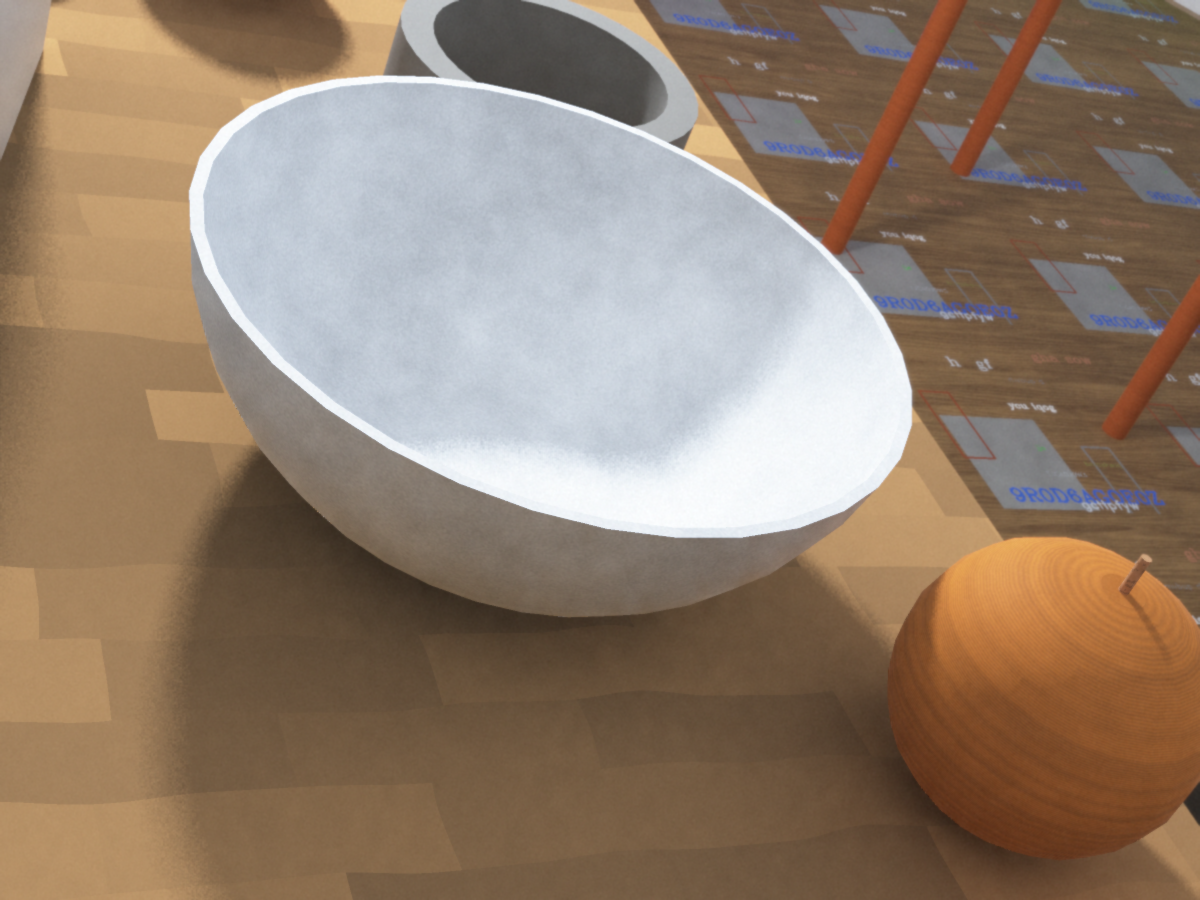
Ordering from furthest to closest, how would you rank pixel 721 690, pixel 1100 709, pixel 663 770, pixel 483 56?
pixel 483 56 → pixel 721 690 → pixel 663 770 → pixel 1100 709

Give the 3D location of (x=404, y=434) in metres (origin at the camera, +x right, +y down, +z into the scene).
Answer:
(-0.050, -0.004, 0.457)

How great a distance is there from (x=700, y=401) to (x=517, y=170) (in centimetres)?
8.2

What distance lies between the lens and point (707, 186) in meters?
0.490

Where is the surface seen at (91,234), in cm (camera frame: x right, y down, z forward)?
(-13.8, -5.8, 48.5)

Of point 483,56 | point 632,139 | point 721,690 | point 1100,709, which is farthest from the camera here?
point 483,56

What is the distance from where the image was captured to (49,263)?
469mm

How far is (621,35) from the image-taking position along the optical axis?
0.582 meters

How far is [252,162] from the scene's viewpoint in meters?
0.436

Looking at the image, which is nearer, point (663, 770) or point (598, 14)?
point (663, 770)

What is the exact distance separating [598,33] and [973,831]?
0.976 ft

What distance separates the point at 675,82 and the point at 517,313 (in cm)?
11.6

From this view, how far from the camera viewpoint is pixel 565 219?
499mm

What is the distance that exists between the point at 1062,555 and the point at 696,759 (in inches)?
3.71

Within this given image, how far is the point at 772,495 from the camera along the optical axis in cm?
45.2

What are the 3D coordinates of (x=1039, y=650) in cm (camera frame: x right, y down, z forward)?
(9.4, 4.3, 38.1)

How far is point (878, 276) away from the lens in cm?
205.1

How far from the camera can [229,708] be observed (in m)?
0.374

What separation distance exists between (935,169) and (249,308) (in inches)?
78.56

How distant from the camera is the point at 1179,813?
1.478 ft

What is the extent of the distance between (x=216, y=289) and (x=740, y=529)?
119mm

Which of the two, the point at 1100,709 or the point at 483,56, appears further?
the point at 483,56

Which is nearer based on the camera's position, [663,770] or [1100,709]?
[1100,709]
